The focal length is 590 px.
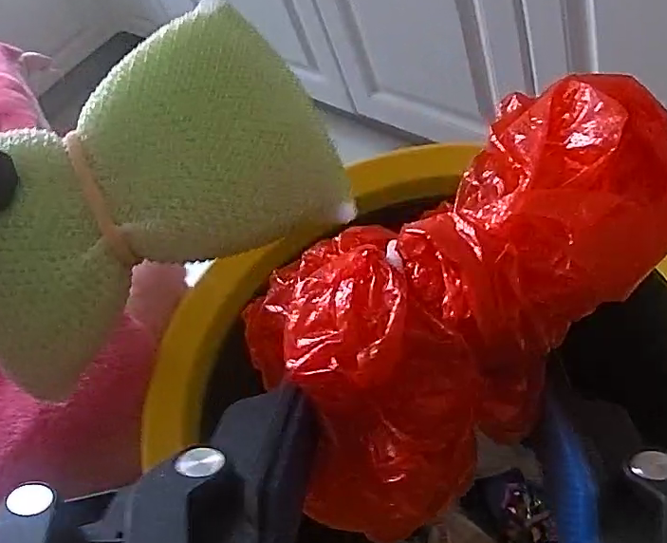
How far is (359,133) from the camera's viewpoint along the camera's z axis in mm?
1142

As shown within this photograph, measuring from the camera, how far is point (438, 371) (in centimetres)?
9.7

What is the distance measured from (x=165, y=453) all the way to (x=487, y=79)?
0.651 metres

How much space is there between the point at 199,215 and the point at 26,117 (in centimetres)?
41.0

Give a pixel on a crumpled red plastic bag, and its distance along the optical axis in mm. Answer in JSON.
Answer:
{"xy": [477, 289], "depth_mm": 97}

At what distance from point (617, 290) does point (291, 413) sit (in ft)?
0.209

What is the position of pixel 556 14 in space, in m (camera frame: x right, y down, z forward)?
(0.235, -0.275, 0.548)

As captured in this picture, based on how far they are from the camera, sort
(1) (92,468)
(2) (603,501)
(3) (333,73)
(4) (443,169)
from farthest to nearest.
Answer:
(3) (333,73)
(4) (443,169)
(1) (92,468)
(2) (603,501)

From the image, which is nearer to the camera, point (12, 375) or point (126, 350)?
point (12, 375)

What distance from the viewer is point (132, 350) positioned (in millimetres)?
257

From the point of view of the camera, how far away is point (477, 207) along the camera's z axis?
0.357ft

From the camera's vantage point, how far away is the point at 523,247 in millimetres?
99

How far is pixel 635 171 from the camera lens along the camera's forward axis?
0.100 meters

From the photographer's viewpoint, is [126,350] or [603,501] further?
[126,350]

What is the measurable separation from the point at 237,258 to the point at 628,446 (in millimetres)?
238

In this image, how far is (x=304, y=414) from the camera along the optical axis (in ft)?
0.325

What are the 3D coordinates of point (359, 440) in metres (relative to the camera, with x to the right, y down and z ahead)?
(0.004, 0.030, 0.102)

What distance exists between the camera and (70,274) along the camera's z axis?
155mm
